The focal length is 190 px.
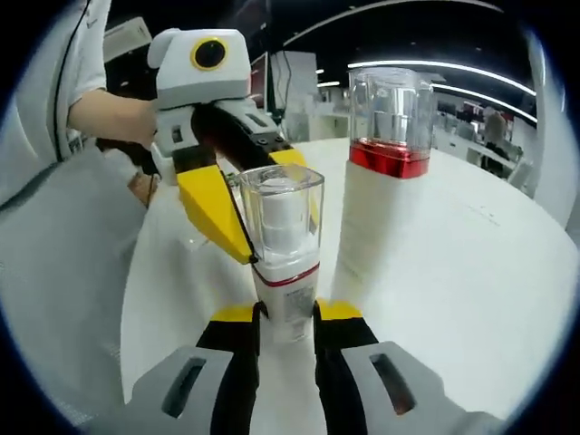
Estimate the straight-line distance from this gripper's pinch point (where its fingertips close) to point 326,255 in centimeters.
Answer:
8.5

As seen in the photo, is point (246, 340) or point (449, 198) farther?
point (449, 198)

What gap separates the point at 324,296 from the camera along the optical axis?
0.16 metres

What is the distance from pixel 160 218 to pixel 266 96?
0.54 meters

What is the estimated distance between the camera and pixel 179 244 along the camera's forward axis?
0.777ft

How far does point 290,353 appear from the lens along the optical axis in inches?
4.61

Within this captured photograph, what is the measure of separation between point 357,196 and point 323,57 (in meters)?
5.70

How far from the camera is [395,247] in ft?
0.30

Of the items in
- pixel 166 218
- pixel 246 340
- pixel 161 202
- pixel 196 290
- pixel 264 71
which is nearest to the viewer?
pixel 246 340

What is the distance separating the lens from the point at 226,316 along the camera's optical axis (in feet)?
0.28

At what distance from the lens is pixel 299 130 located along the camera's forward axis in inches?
139.15

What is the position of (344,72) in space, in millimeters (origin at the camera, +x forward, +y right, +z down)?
(3910, 1558, -3908)

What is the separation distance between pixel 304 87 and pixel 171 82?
4.82 metres

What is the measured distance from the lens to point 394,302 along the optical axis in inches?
5.62

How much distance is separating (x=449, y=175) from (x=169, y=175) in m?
0.64

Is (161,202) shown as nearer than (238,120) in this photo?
No

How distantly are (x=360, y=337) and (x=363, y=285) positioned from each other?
0.161ft

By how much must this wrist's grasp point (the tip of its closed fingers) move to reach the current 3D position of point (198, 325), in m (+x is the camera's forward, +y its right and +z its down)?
(0.009, -0.088, 0.039)

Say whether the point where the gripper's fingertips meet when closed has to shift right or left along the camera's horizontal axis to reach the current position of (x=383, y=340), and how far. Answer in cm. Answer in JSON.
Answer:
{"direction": "right", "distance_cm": 6.5}

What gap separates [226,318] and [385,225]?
0.09 meters

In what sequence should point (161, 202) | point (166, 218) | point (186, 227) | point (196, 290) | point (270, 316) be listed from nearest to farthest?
point (270, 316) < point (196, 290) < point (186, 227) < point (166, 218) < point (161, 202)

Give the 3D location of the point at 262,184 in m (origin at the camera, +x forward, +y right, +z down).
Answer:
(0.066, -0.008, -0.012)

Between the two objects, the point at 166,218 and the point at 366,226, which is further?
the point at 166,218

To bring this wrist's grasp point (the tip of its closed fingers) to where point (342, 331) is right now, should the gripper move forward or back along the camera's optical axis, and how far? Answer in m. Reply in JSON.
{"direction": "back", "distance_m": 0.055}

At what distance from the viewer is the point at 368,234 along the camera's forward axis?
0.309 feet

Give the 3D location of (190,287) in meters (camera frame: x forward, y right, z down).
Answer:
(0.174, -0.100, 0.073)

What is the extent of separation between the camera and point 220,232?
0.07 metres
